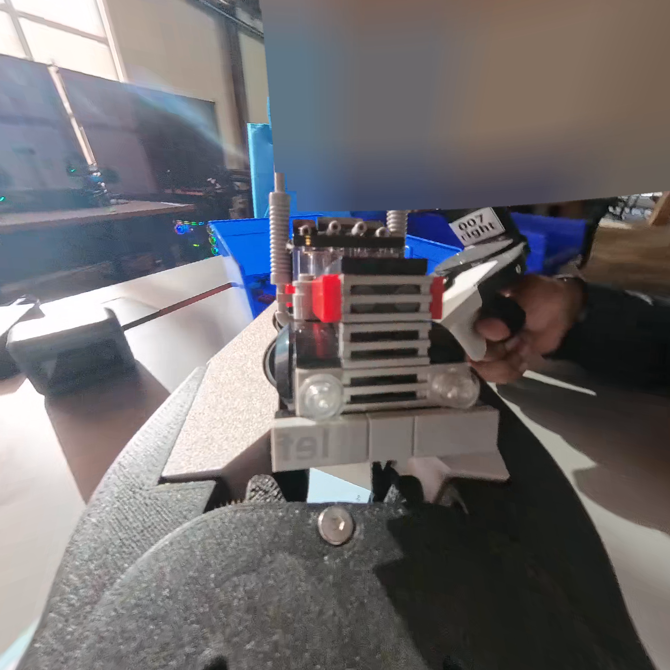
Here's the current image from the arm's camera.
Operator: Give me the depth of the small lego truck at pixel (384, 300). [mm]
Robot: 59 millimetres
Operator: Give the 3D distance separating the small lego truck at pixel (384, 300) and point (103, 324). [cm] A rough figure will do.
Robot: 30 centimetres
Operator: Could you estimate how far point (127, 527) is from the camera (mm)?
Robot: 54 millimetres
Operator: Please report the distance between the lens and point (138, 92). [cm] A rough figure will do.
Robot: 316 centimetres
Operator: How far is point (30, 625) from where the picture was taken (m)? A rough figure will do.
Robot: 0.13 metres
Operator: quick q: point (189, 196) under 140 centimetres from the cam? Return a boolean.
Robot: False
